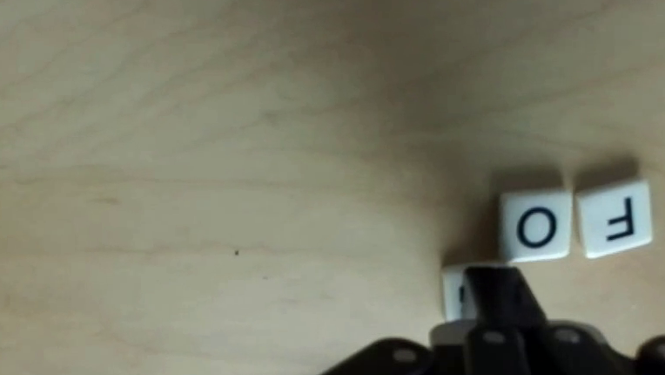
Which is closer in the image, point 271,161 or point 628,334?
point 271,161

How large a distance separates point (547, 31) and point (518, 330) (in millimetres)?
71

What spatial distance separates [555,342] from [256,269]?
0.257 ft

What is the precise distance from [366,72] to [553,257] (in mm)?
70

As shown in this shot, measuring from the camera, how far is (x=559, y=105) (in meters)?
0.157

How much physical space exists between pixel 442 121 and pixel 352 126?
0.022 meters

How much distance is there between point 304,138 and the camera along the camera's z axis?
0.156 m

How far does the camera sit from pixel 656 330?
7.04 inches

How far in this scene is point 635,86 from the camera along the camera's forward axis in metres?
0.156

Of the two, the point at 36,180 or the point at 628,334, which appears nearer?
the point at 36,180

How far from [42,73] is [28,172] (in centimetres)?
2.4

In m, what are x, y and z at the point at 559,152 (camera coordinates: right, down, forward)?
(0.058, -0.009, 0.161)

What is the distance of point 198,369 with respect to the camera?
17.4 cm

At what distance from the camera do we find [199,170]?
15.7 cm

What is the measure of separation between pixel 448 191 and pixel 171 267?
0.073 m

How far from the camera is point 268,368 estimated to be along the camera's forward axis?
0.576 ft

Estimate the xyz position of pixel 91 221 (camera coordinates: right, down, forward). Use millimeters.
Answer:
(-58, 8, 160)

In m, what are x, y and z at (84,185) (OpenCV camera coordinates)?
(-0.058, 0.000, 0.157)

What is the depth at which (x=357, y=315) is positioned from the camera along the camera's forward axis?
0.172 metres

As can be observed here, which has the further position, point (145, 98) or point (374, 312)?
point (374, 312)

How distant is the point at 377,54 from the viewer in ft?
0.495
